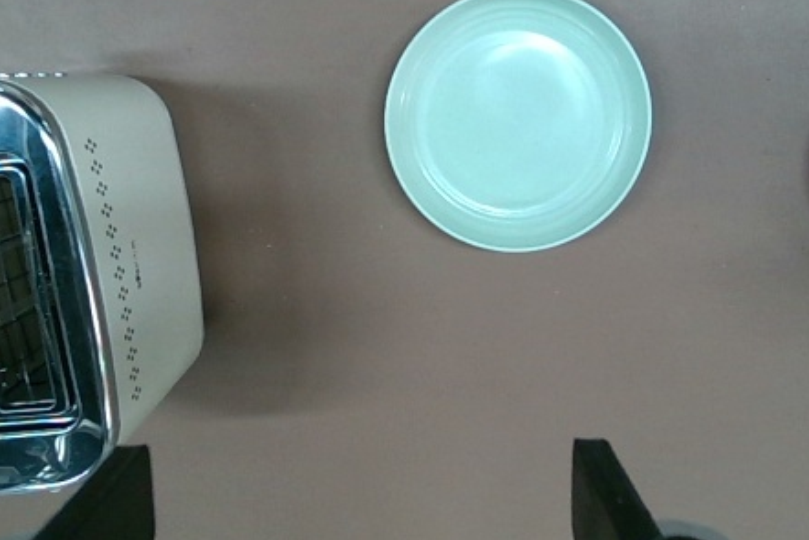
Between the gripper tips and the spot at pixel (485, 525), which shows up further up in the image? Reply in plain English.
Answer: In the image, the gripper tips appear further up.
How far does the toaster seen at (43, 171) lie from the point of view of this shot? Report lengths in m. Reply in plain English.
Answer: Measured from the camera, the toaster seen at (43, 171) is 0.387 meters away.
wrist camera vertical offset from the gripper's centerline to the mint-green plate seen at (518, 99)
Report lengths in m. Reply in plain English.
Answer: Measured in the wrist cam image, the mint-green plate seen at (518, 99)'s vertical distance from the end effector's aim line is 0.097 meters up.
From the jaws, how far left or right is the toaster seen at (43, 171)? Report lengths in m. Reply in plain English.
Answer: The side-to-side move that centers the gripper on the toaster seen at (43, 171) is 0.193 meters to the left.
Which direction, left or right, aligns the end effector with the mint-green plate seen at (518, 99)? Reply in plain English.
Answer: To grasp the mint-green plate seen at (518, 99), the jaws have to slide right.
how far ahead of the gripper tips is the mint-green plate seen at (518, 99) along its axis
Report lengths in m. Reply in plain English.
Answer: The forward offset of the mint-green plate seen at (518, 99) from the gripper's fingertips along the approach axis is 0.389 meters.
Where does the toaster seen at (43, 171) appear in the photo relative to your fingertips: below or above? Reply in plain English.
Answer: The toaster seen at (43, 171) appears above the fingertips in the photo.
